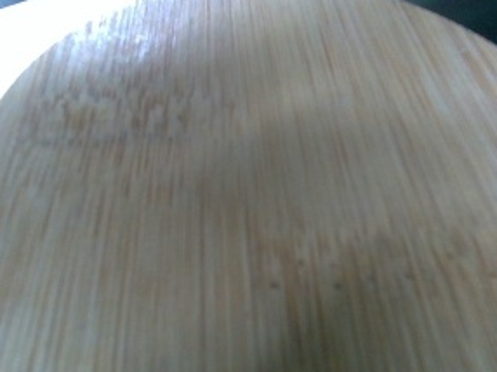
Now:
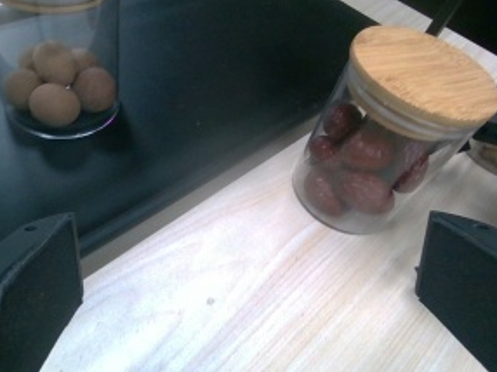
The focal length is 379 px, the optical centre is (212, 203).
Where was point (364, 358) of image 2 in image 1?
out of view
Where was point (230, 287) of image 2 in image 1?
out of view
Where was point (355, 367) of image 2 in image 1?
out of view
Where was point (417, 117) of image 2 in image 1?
moved
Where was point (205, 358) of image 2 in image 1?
out of view
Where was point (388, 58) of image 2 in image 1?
out of view
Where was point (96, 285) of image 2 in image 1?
out of view
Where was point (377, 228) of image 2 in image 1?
out of view
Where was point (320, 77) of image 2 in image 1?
out of view
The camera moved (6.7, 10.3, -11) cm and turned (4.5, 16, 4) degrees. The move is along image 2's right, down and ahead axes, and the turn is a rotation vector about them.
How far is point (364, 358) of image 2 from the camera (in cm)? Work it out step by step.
Match in image 1: out of view, so can't triangulate
Depth by eye ≈ 17.2 cm
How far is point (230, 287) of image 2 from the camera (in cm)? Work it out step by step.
Match in image 1: out of view, so can't triangulate
Depth by eye ≈ 18.2 cm
